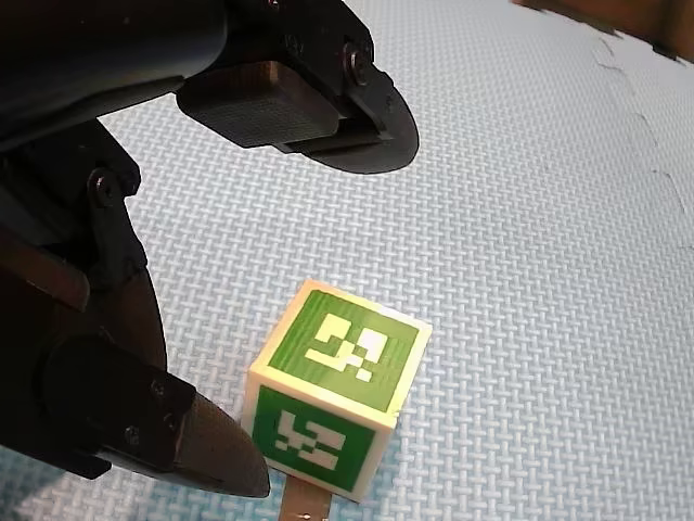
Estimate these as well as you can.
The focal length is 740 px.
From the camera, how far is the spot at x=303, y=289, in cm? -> 18.0 centimetres
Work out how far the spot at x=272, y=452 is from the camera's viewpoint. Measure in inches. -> 6.9 inches
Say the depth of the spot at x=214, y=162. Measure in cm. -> 27.5 centimetres
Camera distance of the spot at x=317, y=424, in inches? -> 6.4 inches
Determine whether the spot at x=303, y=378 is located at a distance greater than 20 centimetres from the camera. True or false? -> false
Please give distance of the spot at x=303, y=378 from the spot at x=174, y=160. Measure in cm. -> 14.2 centimetres
